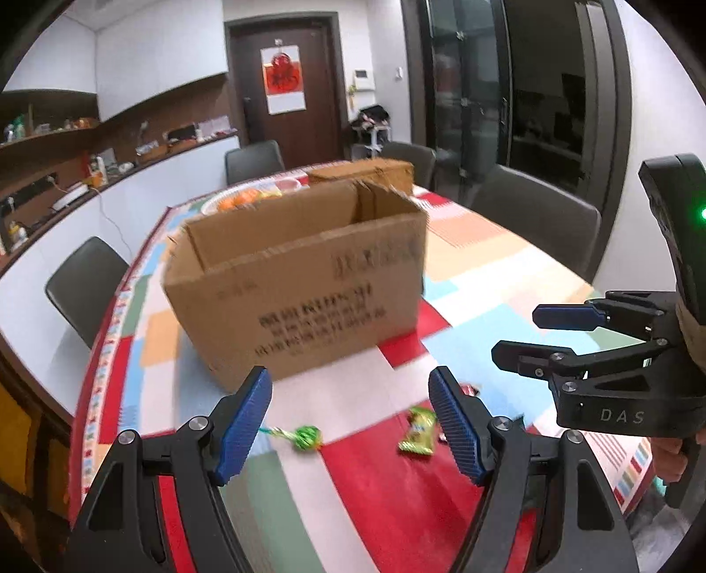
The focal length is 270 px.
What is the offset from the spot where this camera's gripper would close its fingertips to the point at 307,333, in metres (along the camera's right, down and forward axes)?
(-0.039, -0.003, 0.117)

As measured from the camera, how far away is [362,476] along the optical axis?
194 mm

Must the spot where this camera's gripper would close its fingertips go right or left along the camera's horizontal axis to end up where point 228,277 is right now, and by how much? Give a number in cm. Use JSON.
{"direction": "left", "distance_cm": 8.8}

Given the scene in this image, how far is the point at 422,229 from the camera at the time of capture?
226 millimetres

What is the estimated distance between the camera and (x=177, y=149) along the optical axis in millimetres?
1463

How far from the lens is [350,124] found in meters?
2.055

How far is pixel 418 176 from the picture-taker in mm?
807

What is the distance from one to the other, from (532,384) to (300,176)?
103.2cm

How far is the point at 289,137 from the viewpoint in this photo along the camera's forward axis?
210.3 cm

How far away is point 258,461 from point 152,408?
6.38 inches

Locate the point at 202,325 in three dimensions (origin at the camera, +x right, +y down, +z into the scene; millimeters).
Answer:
(-121, 21, 198)

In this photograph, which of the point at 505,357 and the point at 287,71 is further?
the point at 287,71

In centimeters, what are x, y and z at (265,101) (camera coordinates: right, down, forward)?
(-73.3, -172.3, 181.3)

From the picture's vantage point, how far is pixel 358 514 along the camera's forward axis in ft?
0.547

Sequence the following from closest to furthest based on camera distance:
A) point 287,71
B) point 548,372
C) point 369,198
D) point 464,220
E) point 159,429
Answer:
point 548,372, point 159,429, point 369,198, point 464,220, point 287,71

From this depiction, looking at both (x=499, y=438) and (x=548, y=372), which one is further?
(x=548, y=372)

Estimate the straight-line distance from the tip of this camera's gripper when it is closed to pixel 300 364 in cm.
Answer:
15.4

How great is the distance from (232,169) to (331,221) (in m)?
1.516

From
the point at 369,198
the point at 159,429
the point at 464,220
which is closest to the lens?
the point at 159,429

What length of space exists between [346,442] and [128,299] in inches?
20.00

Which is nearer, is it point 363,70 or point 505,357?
point 505,357

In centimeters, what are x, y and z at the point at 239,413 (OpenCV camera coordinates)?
(-3.9, 4.0, 8.3)

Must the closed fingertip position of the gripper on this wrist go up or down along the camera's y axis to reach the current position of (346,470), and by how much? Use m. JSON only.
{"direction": "down", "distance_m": 0.112}

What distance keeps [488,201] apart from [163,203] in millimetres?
2028

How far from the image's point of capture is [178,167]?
4.856 feet

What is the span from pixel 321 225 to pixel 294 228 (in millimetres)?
35

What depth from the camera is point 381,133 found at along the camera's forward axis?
1.975 meters
